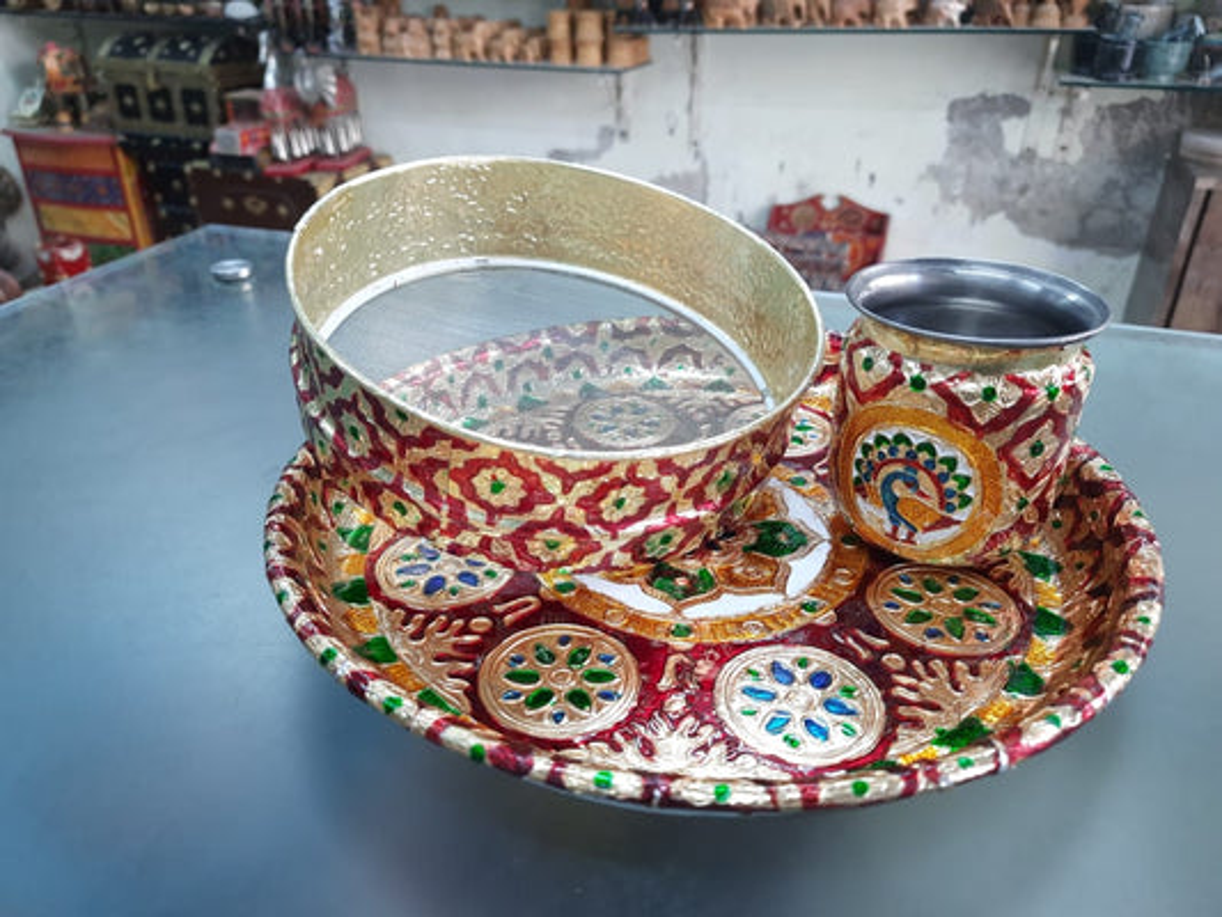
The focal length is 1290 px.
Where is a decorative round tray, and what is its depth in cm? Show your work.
Location: (734, 643)
Edges: (294, 629), (1147, 643)
Apparent span = √((1147 - 294)² + (643 - 629)²) = 853 px
Real span ≈ 27.8 cm
Distance from the camera = focal length · real span / apparent span = 1290 · 27.8 / 853 = 42.0 cm
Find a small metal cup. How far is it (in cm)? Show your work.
Location: (959, 404)
Edges: (913, 558), (1000, 264)
Apparent span = √((1000 - 913)² + (558 - 264)²) = 307 px
Real span ≈ 10.4 cm
Distance from the camera = focal length · real span / apparent span = 1290 · 10.4 / 307 = 43.7 cm
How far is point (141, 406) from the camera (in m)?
0.611
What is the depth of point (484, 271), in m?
0.589
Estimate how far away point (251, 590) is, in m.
0.473
